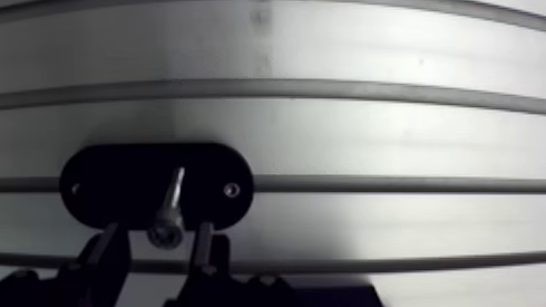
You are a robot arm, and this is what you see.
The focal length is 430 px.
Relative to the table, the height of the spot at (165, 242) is 2.1 inches.
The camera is 8.4 inches above the table.
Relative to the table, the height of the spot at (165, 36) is 0.0 inches.
